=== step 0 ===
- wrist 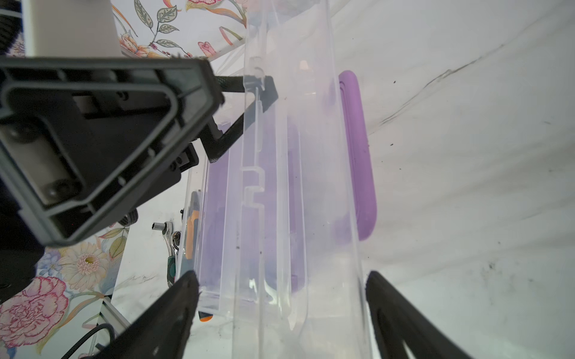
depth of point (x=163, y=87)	6 cm
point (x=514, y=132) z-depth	20 cm
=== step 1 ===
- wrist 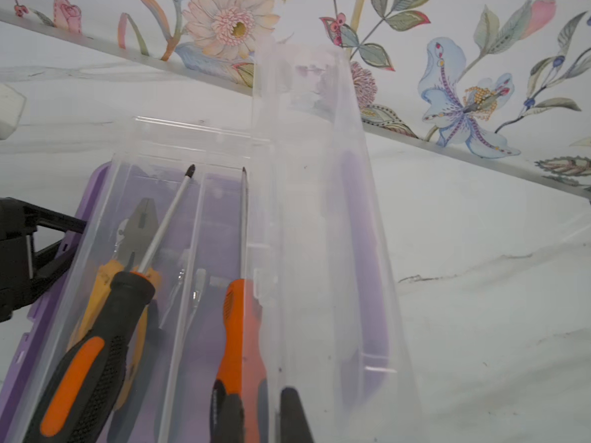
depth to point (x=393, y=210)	46 cm
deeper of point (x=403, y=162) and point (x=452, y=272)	point (x=403, y=162)
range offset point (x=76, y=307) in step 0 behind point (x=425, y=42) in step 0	32 cm
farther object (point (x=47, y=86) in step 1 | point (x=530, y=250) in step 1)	point (x=530, y=250) in step 1
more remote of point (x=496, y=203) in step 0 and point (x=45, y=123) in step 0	point (x=496, y=203) in step 0
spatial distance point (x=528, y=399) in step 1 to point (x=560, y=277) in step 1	18 cm
